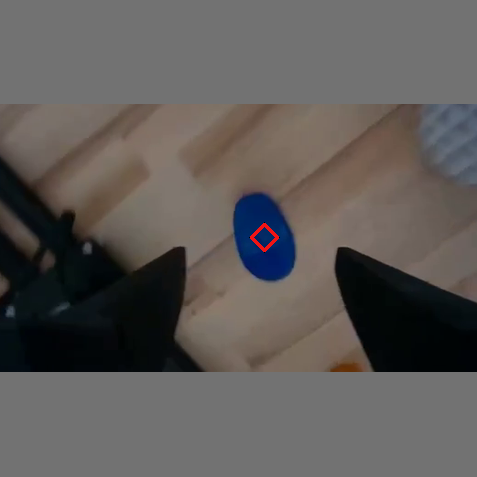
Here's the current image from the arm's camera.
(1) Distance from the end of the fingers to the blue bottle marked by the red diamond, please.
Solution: about 96 mm
